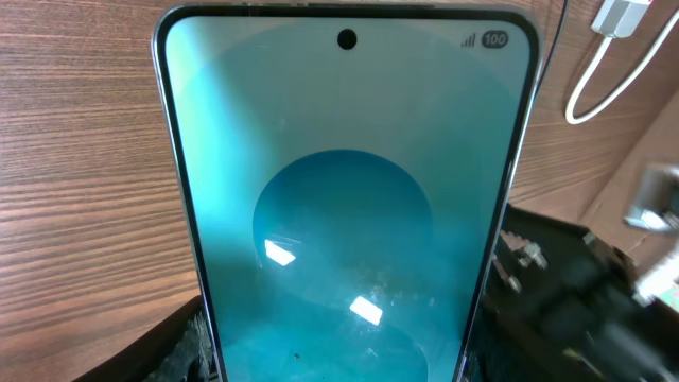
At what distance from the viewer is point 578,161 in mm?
574

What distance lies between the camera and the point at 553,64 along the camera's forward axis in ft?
1.212

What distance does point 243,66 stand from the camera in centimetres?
6.7

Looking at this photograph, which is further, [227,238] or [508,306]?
[508,306]

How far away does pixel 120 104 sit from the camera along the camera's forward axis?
181 mm

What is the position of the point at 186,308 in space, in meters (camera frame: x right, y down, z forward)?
(-0.037, 0.028, 0.082)

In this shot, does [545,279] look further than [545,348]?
Yes

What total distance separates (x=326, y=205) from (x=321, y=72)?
0.096 feet

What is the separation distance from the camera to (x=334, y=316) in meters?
0.094

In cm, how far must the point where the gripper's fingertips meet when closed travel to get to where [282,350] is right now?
2.0

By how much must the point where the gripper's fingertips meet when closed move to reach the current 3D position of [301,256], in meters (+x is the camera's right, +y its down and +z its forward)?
(-0.009, -0.018, -0.010)

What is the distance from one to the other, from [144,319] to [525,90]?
12.26 inches

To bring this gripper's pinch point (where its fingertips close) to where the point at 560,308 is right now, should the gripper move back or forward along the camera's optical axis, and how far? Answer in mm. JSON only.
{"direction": "forward", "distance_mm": 94}

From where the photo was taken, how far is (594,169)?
0.638 m

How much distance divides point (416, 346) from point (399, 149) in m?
0.057

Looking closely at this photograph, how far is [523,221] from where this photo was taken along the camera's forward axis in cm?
21.4

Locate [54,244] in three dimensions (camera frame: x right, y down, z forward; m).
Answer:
(-0.172, 0.032, 0.205)

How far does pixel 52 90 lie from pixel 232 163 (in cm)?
15.0

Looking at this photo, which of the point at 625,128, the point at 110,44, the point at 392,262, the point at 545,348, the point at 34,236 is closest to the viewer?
the point at 545,348

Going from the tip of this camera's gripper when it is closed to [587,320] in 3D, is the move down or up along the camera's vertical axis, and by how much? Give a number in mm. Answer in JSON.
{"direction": "down", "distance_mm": 37}

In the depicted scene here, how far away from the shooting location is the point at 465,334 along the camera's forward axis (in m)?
0.093

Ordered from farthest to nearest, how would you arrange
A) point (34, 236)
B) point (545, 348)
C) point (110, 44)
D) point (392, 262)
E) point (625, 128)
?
point (625, 128)
point (34, 236)
point (110, 44)
point (392, 262)
point (545, 348)

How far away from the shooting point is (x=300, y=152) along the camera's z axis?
0.244 feet

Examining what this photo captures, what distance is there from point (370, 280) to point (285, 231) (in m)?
0.025

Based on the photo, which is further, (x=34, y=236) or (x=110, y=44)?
(x=34, y=236)

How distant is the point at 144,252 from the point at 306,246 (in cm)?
20.4

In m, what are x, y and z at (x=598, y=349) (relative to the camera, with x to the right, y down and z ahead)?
(0.142, 0.087, 0.187)
